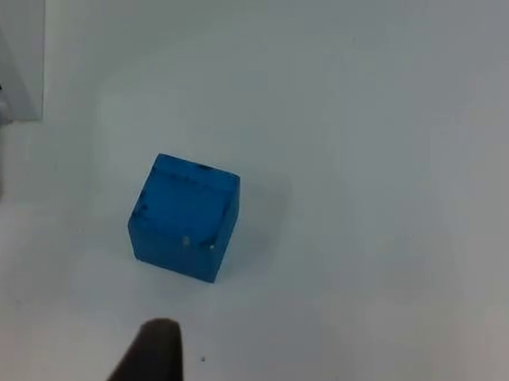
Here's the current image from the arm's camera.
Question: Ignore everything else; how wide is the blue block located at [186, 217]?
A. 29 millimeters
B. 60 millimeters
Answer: B.

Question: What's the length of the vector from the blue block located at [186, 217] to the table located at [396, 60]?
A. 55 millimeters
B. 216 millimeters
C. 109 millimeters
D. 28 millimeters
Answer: B.

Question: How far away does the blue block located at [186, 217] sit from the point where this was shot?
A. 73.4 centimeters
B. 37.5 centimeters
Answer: B.

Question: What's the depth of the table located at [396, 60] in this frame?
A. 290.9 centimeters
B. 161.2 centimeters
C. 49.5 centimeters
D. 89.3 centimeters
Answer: C.

